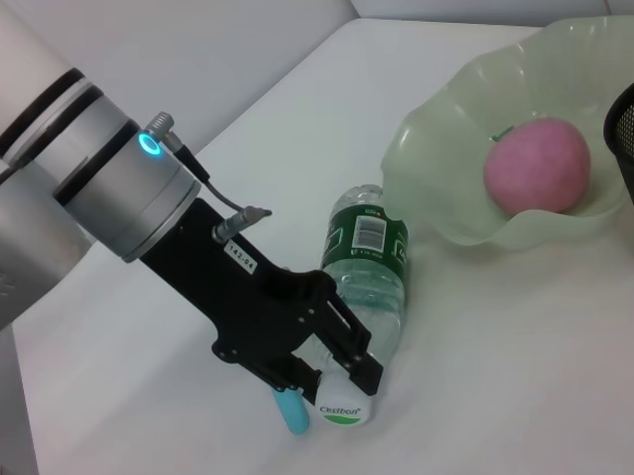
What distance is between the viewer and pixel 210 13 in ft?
2.689

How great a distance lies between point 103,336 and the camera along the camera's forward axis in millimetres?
658

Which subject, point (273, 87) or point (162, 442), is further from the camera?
point (273, 87)

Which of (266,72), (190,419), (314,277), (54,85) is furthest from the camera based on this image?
(266,72)

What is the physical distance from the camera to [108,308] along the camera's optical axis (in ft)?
2.277

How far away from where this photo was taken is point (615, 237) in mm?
400

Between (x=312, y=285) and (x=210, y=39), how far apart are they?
569mm

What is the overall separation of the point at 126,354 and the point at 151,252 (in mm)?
315

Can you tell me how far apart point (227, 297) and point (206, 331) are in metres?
0.235

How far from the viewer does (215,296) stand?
34.2cm

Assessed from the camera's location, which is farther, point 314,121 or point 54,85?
point 314,121

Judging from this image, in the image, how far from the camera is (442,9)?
28.98 inches

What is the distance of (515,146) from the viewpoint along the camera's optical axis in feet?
1.384

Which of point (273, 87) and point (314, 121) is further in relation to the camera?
point (273, 87)

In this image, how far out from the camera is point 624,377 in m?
0.336

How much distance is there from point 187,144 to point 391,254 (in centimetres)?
50.4

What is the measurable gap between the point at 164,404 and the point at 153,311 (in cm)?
13.3

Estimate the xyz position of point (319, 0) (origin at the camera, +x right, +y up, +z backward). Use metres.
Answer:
(0.004, 0.313, -0.879)

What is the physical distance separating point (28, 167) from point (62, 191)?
1.8 cm

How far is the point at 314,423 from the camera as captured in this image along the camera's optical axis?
42.7cm

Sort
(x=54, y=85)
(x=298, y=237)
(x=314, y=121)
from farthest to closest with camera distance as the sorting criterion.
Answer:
(x=314, y=121), (x=298, y=237), (x=54, y=85)

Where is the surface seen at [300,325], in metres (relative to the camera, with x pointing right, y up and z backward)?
(-0.009, -0.047, -0.349)

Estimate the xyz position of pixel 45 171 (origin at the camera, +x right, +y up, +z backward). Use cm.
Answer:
(-12.2, 3.0, -30.2)
